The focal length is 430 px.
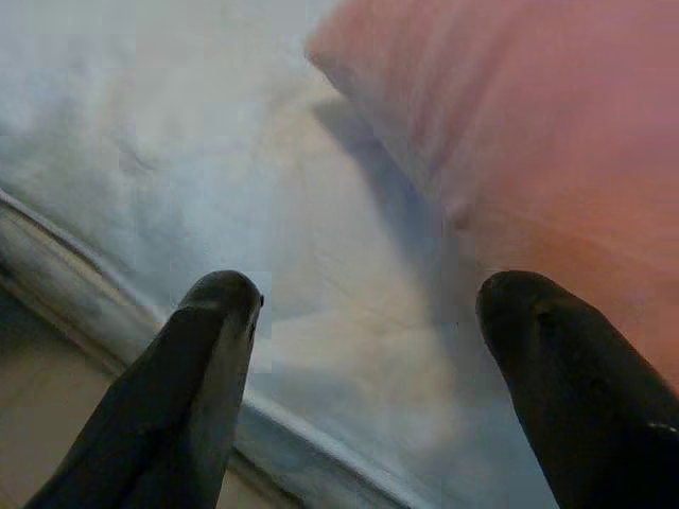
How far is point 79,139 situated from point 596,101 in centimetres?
29.4

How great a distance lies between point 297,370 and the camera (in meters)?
0.214

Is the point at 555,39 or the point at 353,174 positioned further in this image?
the point at 353,174

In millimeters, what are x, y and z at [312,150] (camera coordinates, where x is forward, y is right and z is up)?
(270, -14, 62)

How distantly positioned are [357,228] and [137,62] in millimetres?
219

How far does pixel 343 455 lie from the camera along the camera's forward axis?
0.663 feet

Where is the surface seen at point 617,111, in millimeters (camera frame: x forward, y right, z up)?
(114, 74, 37)

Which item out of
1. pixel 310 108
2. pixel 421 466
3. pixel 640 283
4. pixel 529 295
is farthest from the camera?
pixel 310 108

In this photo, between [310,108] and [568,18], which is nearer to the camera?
[568,18]

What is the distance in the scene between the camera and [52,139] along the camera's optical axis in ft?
0.954

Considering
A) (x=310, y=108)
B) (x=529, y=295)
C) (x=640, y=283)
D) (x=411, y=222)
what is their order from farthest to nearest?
(x=310, y=108)
(x=411, y=222)
(x=640, y=283)
(x=529, y=295)

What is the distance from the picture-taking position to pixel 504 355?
9.5 cm

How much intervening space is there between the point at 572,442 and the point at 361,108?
0.618ft

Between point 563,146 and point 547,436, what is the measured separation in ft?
0.265

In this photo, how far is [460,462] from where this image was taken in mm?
184

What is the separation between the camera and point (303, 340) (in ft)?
0.715

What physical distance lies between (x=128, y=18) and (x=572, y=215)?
38.1 cm

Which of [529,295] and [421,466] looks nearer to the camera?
[529,295]

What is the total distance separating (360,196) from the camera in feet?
0.816

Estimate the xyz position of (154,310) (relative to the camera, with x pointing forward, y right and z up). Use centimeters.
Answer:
(25.3, -10.5, -3.4)

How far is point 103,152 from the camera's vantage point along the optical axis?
0.916 ft

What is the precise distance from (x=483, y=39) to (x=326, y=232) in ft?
0.416

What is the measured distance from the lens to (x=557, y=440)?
74mm
